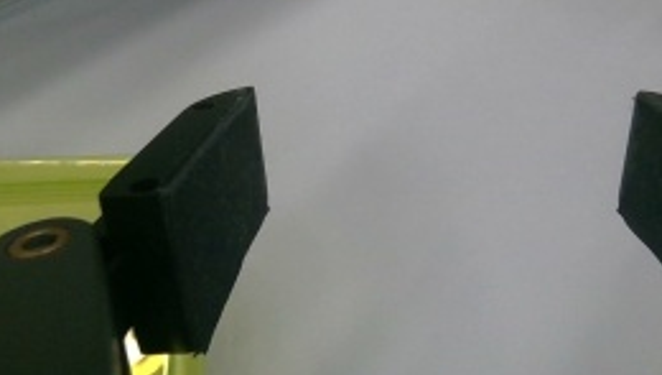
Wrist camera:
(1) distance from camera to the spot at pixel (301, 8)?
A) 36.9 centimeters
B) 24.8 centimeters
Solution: B)
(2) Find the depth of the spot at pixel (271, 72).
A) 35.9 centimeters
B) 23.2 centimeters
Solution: B)
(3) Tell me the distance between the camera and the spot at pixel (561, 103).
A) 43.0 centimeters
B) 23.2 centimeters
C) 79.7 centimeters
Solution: B)
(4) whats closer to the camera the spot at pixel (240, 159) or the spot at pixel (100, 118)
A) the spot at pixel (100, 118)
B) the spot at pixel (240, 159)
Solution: B)
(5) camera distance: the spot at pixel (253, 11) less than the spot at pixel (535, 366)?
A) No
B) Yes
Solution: A)
